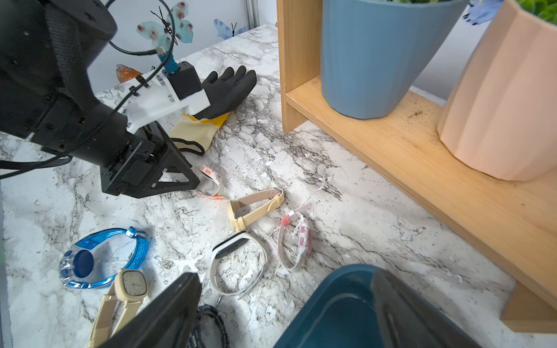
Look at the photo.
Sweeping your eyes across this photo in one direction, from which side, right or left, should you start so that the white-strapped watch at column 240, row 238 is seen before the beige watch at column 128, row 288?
right
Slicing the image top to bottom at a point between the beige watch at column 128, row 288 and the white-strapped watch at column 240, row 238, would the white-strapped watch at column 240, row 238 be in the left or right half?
right
